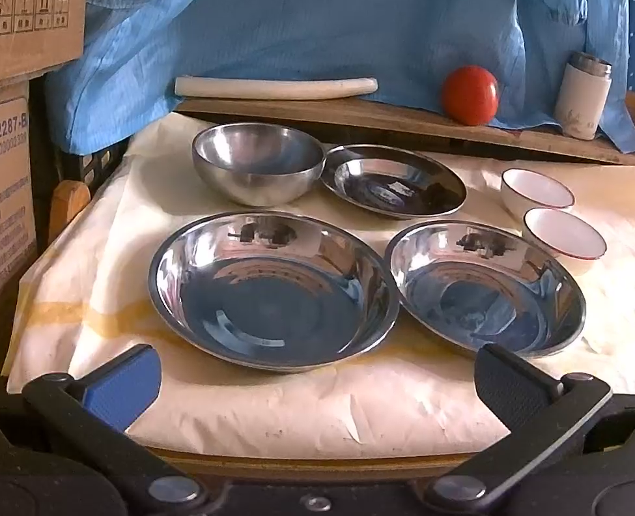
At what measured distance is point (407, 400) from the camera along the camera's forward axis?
264 millimetres

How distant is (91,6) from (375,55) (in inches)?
14.01

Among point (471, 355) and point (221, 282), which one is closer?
point (471, 355)

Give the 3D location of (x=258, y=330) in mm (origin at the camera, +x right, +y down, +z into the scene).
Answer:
(-38, 46, 308)

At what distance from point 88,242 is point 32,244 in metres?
0.054

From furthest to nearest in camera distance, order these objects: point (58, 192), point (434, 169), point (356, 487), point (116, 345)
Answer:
1. point (434, 169)
2. point (58, 192)
3. point (116, 345)
4. point (356, 487)

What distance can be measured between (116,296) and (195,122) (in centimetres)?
29.1

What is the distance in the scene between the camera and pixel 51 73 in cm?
33.1

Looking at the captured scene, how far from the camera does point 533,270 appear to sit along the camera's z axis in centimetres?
38.0

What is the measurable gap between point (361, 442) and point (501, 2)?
506mm

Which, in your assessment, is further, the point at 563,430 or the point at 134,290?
the point at 134,290

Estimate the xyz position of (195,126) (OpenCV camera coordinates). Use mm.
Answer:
(-138, -148, 527)

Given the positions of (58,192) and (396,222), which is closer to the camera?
(58,192)

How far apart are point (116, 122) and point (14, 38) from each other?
0.713 feet

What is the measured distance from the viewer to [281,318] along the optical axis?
0.322 meters

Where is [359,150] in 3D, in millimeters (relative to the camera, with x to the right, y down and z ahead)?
(48, -121, 545)

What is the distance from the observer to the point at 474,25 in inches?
20.32

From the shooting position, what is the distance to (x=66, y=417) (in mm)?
77

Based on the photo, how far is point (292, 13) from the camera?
0.517m

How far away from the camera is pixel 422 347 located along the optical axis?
1.003 feet

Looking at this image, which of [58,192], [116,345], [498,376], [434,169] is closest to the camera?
[498,376]

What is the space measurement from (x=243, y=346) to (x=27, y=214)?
0.187 meters

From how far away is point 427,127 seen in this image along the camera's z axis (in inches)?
21.23
